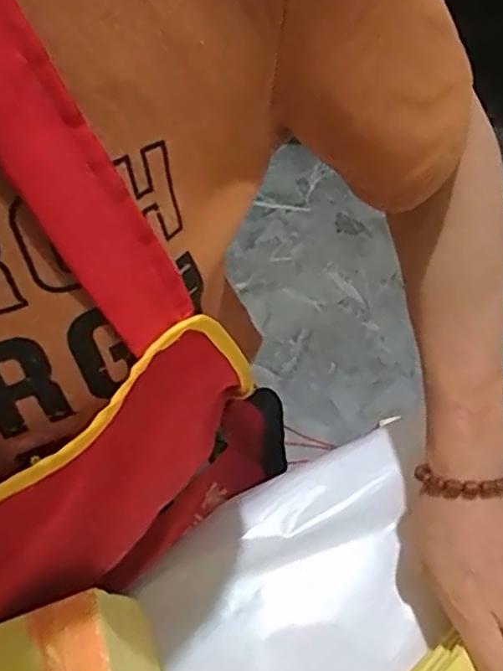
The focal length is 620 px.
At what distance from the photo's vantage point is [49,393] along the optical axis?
196 mm

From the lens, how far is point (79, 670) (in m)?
0.272

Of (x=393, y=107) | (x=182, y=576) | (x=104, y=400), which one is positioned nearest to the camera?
(x=104, y=400)

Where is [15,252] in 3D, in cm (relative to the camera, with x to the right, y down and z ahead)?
(-6.2, -2.3, 17.2)

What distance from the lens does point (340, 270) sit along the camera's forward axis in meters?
1.610

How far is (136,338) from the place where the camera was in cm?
19.6

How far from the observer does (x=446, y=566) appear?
352mm

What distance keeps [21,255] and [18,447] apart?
64 millimetres

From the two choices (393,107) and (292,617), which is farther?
(292,617)

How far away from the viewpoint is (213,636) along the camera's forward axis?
1.367ft

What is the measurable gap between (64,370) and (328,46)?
0.463 ft

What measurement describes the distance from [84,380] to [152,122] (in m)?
0.080

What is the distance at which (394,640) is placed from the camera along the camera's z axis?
15.81 inches

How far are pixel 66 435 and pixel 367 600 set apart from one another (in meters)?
0.280

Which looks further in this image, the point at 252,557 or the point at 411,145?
the point at 252,557

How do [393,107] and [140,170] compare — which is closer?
[140,170]

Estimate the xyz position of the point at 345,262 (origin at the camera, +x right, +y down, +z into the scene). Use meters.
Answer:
(0.250, -0.195, 1.616)

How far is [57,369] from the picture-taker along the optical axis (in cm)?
19.3

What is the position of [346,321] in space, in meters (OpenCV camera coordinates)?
(0.239, -0.038, 1.532)

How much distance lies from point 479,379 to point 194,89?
0.796 ft

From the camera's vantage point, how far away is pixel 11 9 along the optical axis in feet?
0.474

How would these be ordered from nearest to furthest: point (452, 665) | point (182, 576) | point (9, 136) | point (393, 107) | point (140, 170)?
point (9, 136) → point (140, 170) → point (393, 107) → point (452, 665) → point (182, 576)

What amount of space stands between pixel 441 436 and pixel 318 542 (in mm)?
122
